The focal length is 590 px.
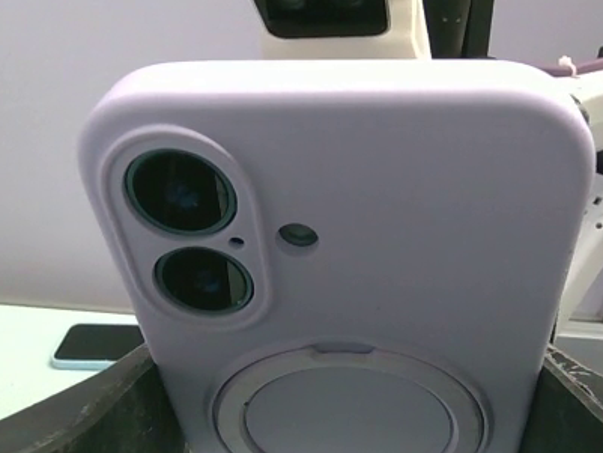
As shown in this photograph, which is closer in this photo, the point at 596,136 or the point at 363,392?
the point at 363,392

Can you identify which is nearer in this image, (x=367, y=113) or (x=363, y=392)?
(x=367, y=113)

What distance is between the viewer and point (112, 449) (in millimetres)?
98

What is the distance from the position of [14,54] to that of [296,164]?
752 mm

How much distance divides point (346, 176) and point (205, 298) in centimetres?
3.6

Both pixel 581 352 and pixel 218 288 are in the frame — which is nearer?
pixel 218 288

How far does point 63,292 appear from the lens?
0.879 metres

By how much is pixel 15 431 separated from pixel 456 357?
0.238ft

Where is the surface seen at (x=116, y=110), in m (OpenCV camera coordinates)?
(-0.026, -0.016, 0.087)

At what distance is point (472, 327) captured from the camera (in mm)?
101

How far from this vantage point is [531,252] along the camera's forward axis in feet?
0.296

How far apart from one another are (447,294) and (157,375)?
61 millimetres

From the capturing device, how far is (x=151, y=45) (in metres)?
0.709

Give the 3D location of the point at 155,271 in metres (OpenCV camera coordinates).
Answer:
(-0.025, 0.008, 0.103)

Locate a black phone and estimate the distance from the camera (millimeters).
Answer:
(98, 342), 724 millimeters

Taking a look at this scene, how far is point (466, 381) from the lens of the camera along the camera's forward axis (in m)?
0.108

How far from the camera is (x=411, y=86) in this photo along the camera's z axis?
0.080 metres

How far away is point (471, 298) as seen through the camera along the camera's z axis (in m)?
0.097
